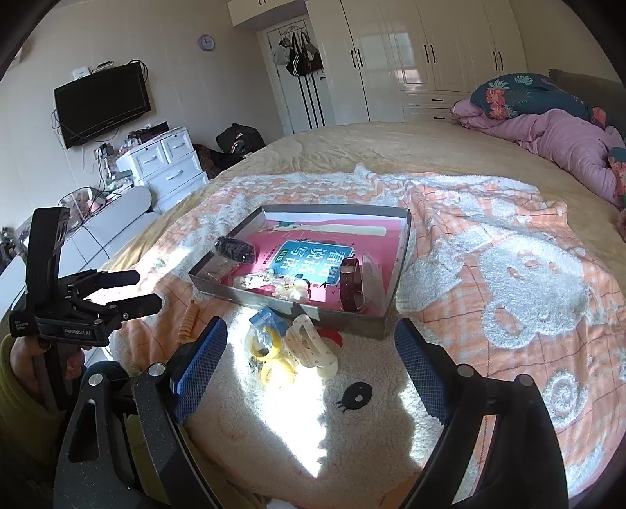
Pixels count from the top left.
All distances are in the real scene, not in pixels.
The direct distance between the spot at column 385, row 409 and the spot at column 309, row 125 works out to 363 cm.
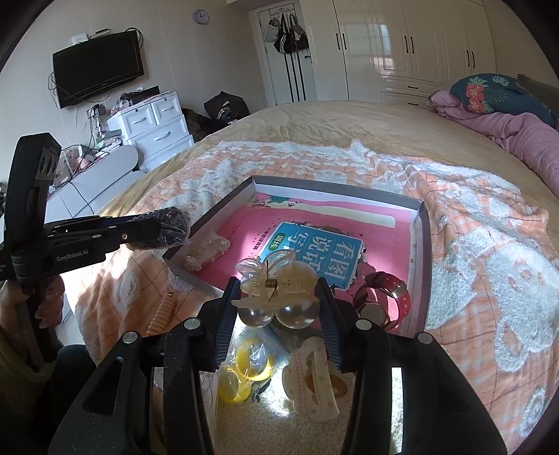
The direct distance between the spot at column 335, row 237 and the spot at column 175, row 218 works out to 20 cm.
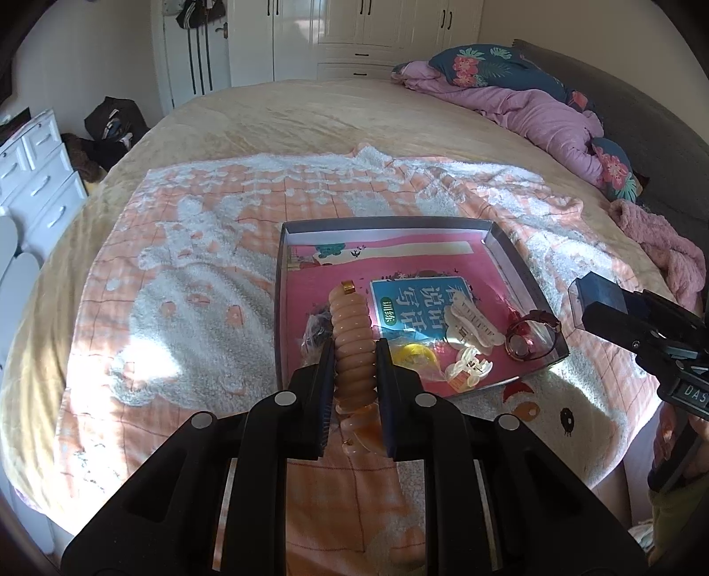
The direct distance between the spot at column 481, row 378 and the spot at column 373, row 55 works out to 272 cm.
